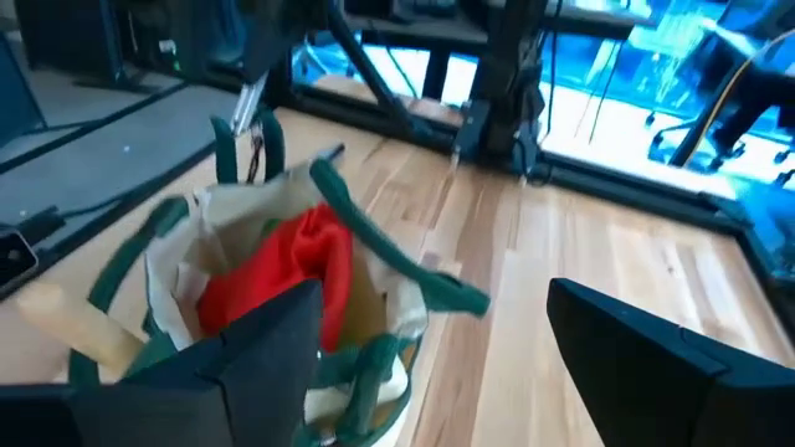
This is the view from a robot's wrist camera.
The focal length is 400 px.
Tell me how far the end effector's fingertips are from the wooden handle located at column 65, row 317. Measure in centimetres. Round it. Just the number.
15
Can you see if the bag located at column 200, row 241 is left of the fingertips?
yes
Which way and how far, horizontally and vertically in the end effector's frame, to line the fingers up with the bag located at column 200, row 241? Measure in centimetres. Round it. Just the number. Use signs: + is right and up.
(-15, -5)
